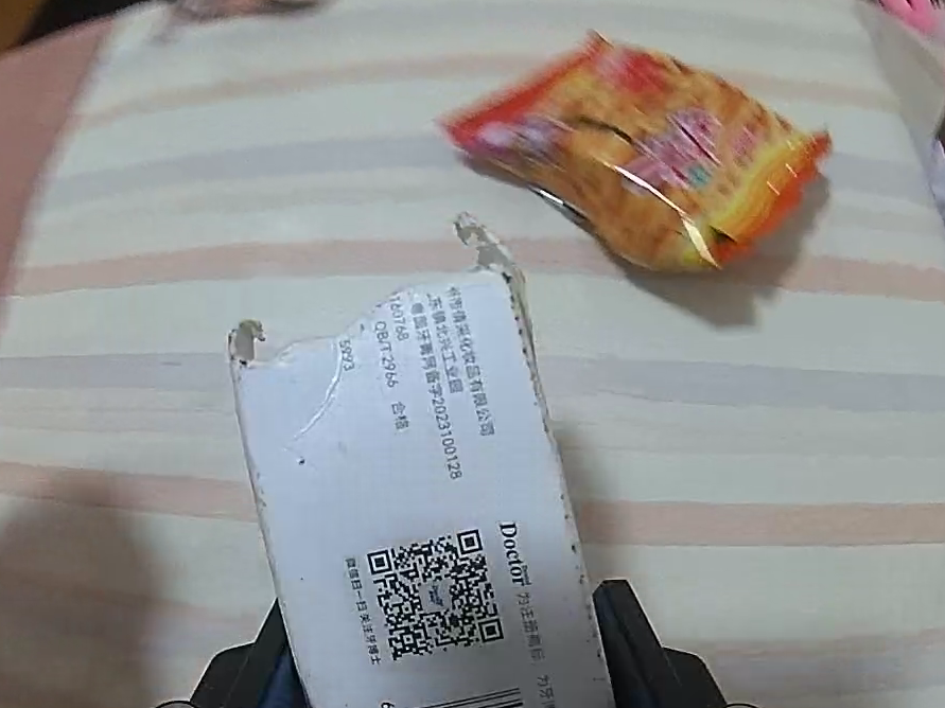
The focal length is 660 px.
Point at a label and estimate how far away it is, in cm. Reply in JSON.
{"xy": [405, 468], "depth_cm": 9.0}
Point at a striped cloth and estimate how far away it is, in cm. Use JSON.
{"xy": [776, 449], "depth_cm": 17.9}
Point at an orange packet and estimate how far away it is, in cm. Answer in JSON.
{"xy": [670, 163], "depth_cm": 18.1}
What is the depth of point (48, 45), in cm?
27.6
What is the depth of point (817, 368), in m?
0.184
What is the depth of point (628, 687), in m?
0.086
